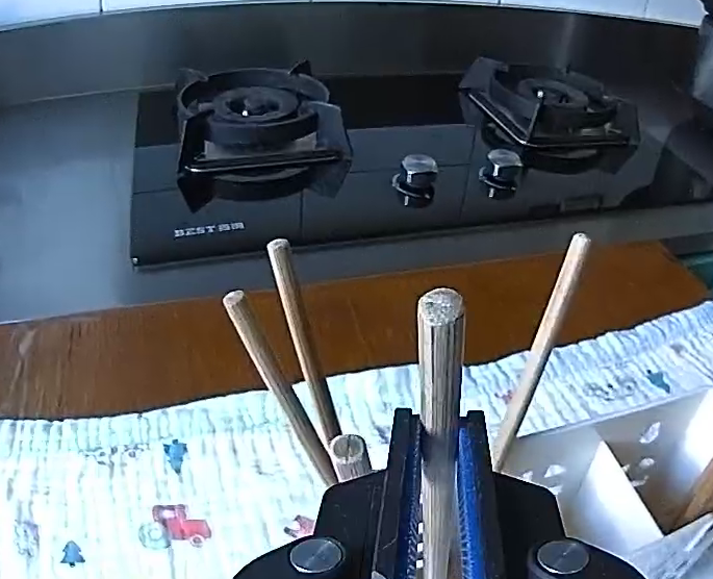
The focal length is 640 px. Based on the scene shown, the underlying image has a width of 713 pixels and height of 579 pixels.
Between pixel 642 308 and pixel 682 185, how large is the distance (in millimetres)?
332

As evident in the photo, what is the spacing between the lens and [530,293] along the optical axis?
1.878 ft

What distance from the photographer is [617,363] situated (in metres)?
0.492

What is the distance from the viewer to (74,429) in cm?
41.5

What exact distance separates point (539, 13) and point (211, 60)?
0.563m

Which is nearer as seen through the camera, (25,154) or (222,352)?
(222,352)

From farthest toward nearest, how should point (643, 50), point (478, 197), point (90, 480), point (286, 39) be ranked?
point (643, 50), point (286, 39), point (478, 197), point (90, 480)

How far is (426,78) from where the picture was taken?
3.305 ft

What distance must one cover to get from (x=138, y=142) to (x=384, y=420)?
0.527 meters

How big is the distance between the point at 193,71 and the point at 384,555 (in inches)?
33.91

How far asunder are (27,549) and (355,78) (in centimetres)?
83.4

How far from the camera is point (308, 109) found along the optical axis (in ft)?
2.490

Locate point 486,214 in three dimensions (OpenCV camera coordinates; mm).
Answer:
(143, -84, 697)

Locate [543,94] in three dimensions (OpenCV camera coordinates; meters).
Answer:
(0.261, -0.277, 0.851)

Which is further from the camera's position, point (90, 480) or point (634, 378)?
point (634, 378)

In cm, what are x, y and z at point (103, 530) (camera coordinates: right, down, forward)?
(-16.1, 14.9, 35.9)

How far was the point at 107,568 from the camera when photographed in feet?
1.113

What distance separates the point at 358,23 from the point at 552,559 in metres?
0.991

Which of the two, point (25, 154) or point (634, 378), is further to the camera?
point (25, 154)

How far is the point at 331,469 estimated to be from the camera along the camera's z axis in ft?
0.694

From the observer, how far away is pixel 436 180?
0.745m

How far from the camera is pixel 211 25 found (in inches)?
35.25

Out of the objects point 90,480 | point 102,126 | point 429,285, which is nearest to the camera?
point 90,480
